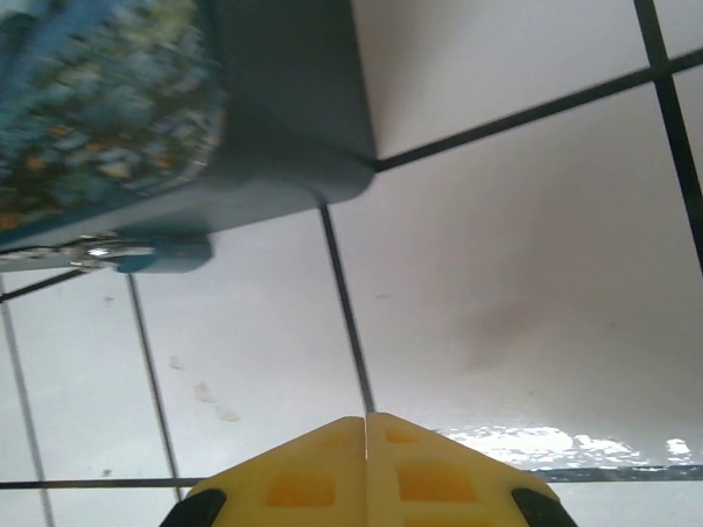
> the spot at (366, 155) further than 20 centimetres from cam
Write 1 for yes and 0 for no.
0
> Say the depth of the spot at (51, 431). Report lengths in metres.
Roughly 0.231 metres from the viewpoint.
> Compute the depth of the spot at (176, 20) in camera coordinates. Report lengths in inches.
Somewhere near 3.2 inches.
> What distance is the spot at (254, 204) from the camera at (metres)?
The depth is 0.124 metres.
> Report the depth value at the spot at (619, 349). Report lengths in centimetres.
Somewhere near 11.9 centimetres.
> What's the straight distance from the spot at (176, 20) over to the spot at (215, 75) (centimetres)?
Looks like 1.3 centimetres.
